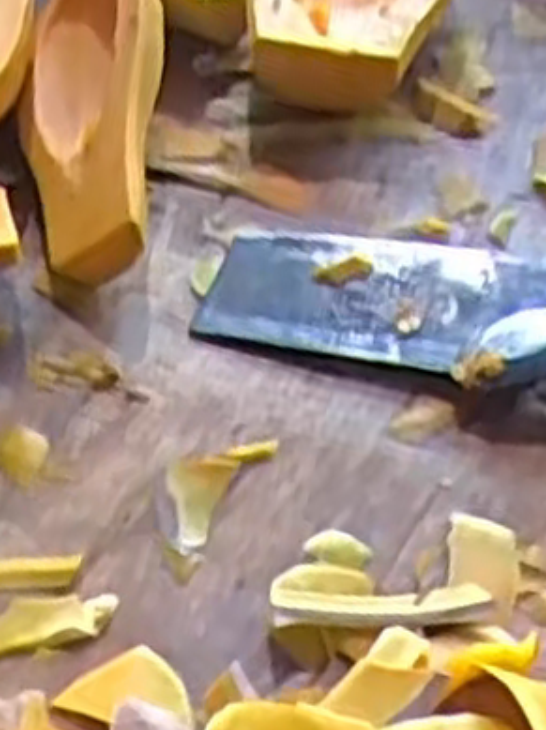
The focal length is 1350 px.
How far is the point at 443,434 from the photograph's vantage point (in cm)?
60.9

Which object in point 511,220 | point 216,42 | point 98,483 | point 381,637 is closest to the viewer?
point 381,637

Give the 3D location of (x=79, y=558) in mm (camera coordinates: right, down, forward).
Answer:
(-80, 80, 554)

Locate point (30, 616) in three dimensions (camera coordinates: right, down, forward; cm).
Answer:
(-9.7, 10.1, 53.3)

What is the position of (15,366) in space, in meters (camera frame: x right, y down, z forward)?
(-0.123, 0.001, 0.645)

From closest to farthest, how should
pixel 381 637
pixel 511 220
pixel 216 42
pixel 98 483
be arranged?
pixel 381 637
pixel 98 483
pixel 511 220
pixel 216 42

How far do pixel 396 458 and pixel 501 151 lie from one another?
233 mm

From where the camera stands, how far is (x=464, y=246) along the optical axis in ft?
2.284

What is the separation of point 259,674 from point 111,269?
23.3 cm

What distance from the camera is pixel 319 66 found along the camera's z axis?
756 millimetres

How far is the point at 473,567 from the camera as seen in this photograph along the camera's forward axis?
0.553m

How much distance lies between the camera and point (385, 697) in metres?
0.492

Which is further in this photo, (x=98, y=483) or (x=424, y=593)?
(x=98, y=483)

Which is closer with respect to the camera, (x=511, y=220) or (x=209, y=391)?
(x=209, y=391)

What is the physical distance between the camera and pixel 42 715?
0.486 m

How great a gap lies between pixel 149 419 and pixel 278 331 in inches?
3.01

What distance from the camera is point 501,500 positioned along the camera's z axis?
57.9 centimetres

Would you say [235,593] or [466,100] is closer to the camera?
[235,593]

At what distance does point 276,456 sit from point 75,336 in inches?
4.97

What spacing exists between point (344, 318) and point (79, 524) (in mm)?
164

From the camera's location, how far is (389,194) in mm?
733

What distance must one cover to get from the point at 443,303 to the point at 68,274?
182mm

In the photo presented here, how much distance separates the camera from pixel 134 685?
508 mm
